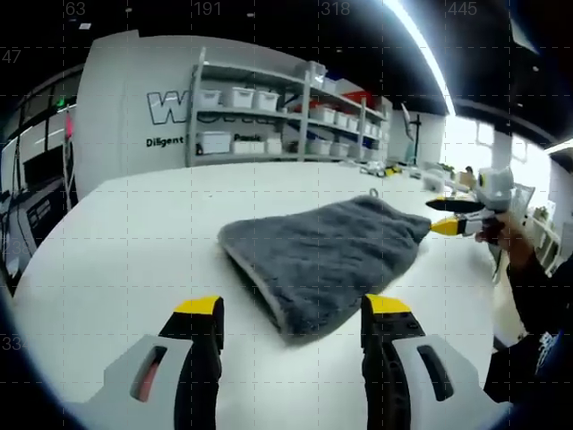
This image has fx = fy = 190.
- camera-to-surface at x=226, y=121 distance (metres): 2.57
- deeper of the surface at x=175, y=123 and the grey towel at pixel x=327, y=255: surface at x=175, y=123
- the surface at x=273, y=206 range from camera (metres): 0.42
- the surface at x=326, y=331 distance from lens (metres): 0.14
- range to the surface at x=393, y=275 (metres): 0.20
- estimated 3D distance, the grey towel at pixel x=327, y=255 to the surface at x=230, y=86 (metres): 3.10
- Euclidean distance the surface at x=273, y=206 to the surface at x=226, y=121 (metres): 2.75
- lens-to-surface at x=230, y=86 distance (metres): 2.35
